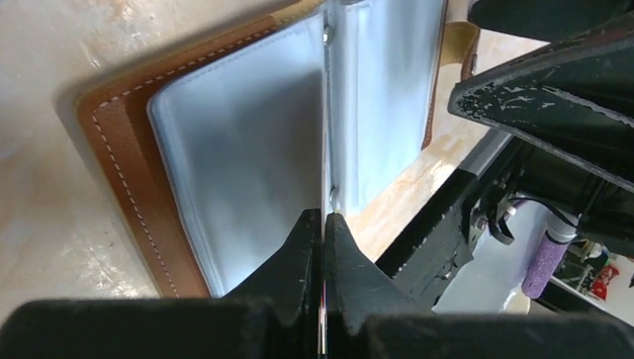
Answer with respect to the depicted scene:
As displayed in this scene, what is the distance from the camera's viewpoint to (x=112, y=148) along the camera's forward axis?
106 millimetres

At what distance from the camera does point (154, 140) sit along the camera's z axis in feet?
0.365

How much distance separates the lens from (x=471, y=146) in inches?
12.41

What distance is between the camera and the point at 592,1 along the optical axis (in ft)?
0.641

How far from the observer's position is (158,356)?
0.031 meters

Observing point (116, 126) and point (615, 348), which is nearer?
point (615, 348)

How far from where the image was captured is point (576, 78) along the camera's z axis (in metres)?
0.148

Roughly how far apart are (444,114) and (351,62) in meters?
0.125

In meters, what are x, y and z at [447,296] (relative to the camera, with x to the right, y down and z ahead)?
(0.129, 0.116, 0.432)

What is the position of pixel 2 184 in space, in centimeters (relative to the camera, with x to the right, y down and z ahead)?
(-6.8, 0.1, 9.4)

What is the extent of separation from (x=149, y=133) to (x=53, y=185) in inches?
0.97

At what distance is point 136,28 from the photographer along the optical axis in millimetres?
101

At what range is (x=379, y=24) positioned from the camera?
150 millimetres

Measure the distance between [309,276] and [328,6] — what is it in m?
0.088

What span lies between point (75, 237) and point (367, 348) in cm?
10.2

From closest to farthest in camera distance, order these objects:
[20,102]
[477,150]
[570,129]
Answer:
[20,102]
[570,129]
[477,150]

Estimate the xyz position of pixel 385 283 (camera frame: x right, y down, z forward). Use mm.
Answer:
(13, 20, 86)

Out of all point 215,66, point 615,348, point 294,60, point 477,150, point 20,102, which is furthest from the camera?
point 477,150

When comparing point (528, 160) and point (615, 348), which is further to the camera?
point (528, 160)

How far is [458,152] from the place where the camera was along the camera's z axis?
0.300 metres

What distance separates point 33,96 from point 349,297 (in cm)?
7.7

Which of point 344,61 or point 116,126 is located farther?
point 344,61

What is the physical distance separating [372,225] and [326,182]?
0.257ft
